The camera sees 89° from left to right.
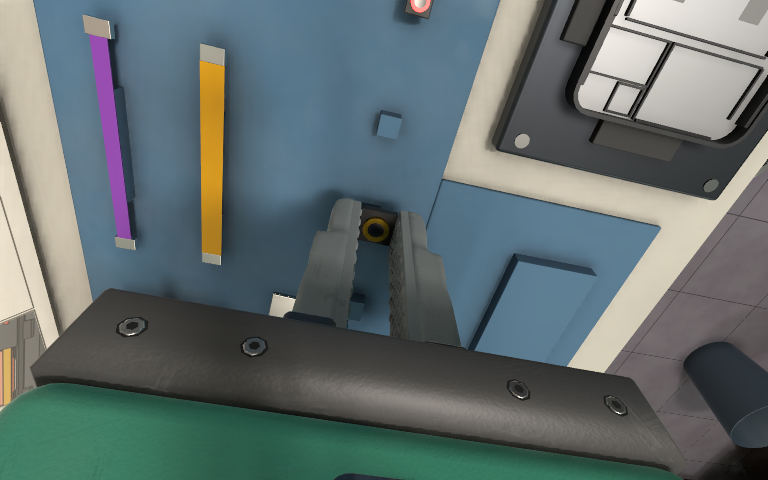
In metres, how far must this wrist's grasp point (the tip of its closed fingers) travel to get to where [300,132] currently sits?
0.052

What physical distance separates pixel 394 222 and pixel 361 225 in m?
0.014

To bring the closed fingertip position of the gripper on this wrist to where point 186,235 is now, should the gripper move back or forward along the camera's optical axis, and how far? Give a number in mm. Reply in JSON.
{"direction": "forward", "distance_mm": 29}

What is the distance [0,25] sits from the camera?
0.486ft

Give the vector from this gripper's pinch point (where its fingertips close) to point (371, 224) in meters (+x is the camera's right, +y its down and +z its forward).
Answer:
(-0.002, 0.000, -0.007)

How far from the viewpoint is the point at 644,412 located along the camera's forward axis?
78 mm

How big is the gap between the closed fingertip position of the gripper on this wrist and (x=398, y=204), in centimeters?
2.6

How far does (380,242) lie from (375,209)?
15mm

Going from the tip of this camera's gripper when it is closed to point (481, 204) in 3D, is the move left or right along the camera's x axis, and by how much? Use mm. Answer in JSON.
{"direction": "right", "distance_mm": 50}

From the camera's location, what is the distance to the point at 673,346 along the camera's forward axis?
137.0 centimetres

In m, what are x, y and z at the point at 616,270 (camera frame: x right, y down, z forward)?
(0.124, 0.016, 0.207)

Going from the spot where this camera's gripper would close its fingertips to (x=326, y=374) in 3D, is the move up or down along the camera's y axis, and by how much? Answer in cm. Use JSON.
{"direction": "down", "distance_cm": 3.0}

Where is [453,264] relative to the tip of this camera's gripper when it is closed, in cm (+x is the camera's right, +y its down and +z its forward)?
(4.0, 1.9, 3.9)

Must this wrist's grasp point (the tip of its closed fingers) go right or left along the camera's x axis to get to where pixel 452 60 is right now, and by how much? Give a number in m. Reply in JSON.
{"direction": "right", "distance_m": 0.030}

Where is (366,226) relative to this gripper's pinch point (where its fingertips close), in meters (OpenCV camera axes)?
(-0.004, 0.001, -0.006)

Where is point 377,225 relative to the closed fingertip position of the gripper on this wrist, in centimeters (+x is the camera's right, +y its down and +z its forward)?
(0.1, 0.0, -0.7)

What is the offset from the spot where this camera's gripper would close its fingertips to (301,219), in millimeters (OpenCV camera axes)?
(-37, -4, 25)

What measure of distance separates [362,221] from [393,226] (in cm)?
1.3

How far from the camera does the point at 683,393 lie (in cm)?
150.3

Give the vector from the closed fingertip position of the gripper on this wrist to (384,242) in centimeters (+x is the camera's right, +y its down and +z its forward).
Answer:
(0.4, 0.7, 0.0)
